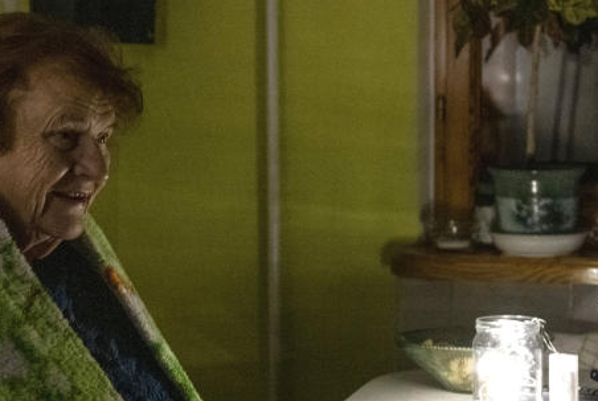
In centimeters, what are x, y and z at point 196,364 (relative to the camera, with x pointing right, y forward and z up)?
(-21, 296, -34)

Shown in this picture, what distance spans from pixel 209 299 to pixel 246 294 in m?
0.08

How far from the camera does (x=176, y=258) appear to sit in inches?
116

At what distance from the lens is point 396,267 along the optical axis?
9.09ft

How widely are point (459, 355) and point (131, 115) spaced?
2.06 ft

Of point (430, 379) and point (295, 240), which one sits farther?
point (295, 240)

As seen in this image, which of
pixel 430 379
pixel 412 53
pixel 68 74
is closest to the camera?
pixel 68 74

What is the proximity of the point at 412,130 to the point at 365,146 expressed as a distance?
0.32 feet

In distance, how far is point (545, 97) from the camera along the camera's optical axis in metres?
2.87

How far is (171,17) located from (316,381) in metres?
0.81

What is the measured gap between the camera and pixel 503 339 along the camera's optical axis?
210cm

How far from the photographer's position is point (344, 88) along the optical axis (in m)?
2.86

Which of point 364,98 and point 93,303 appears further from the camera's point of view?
point 364,98

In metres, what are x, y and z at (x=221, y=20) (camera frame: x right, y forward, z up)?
(-0.16, 2.91, 0.37)

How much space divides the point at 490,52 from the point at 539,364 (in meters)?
0.95

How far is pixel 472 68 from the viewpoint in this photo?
286cm

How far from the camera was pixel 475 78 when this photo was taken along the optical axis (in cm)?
287

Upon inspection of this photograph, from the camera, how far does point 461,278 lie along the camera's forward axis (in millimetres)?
2717

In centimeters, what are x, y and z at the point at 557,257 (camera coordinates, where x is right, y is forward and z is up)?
(49, 266, -11)

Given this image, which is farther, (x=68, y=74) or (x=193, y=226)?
(x=193, y=226)

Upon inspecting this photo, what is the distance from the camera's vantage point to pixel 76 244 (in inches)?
81.4

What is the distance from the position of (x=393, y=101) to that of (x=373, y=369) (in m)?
0.54

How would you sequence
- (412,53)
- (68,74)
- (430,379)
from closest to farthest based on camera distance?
(68,74) < (430,379) < (412,53)
